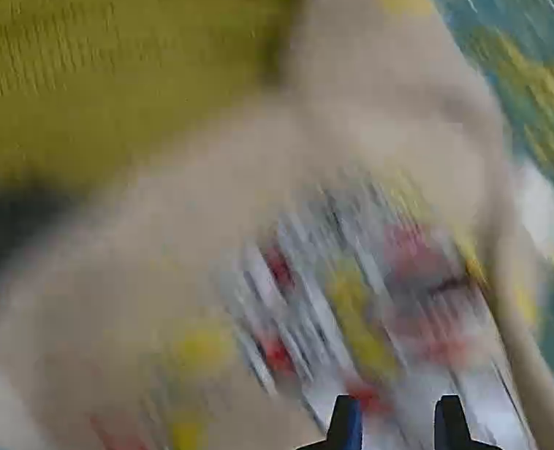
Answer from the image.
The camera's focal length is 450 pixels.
What's the spatial distance between point <287, 82> and point <168, 164> in cm?
8.5 centimeters
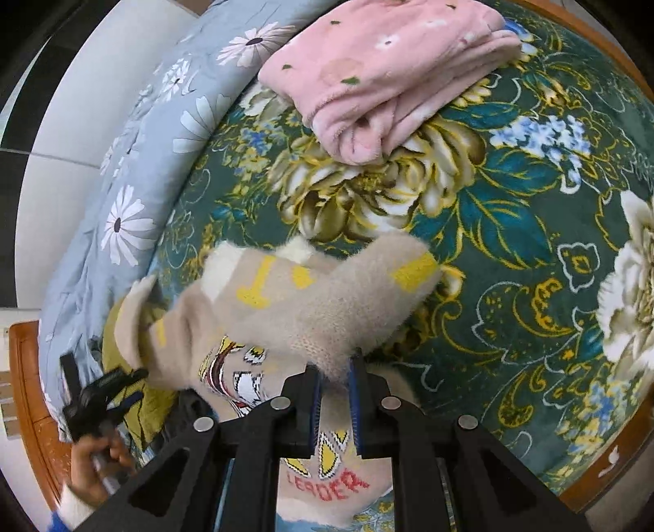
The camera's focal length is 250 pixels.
What's the spatial distance between point <363, 126> and point <290, 199> in cm?
12.5 centimeters
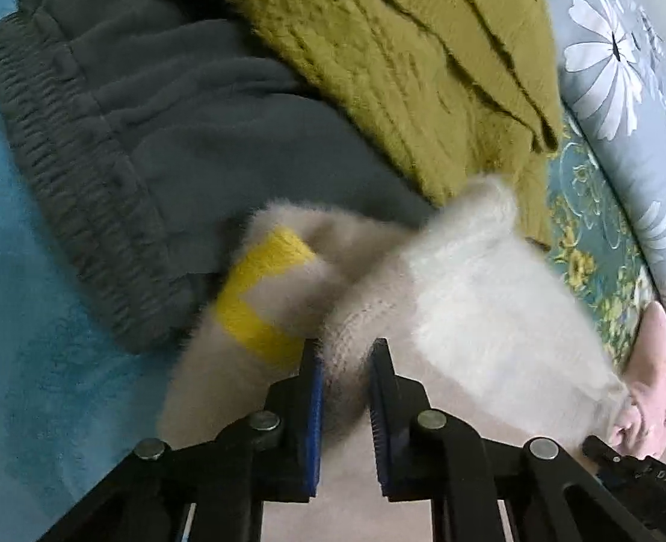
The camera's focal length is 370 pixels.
What's the spatial distance between point <187, 54> and point <284, 350> in cm?
14.5 centimeters
